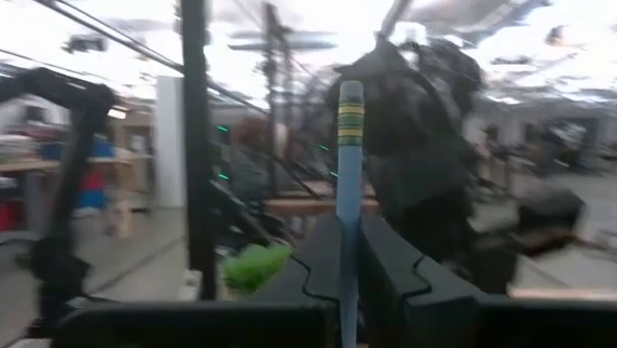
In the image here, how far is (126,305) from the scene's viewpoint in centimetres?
3.5

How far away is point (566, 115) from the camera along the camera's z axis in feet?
13.570

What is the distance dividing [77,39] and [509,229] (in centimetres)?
525.9

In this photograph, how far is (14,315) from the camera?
97.77 inches

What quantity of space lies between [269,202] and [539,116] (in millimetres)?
3970

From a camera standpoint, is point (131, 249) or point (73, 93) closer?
point (73, 93)

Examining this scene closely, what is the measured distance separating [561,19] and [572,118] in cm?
113.7

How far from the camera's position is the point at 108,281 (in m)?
2.962

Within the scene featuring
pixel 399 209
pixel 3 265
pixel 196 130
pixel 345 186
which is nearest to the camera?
pixel 345 186

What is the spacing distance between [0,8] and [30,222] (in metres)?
2.478

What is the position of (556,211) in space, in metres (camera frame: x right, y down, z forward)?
(0.163, 0.025, 0.228)

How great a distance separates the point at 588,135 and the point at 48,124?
587.3 cm

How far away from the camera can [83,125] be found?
55.1cm

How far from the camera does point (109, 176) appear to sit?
13.338 feet

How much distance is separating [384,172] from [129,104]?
4.947m

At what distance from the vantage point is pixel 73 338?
3.6 cm

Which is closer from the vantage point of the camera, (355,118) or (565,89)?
(355,118)

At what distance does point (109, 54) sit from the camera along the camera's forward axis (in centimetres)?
438.5

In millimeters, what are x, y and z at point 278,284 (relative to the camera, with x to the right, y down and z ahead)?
(-5, 20, 63)

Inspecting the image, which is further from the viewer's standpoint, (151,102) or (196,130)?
(151,102)

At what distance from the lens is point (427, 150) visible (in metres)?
0.235

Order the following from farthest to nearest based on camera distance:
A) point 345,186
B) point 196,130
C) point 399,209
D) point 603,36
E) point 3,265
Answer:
point 603,36, point 3,265, point 196,130, point 399,209, point 345,186

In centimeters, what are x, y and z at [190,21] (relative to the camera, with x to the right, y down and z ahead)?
(-16.7, -21.6, 49.8)
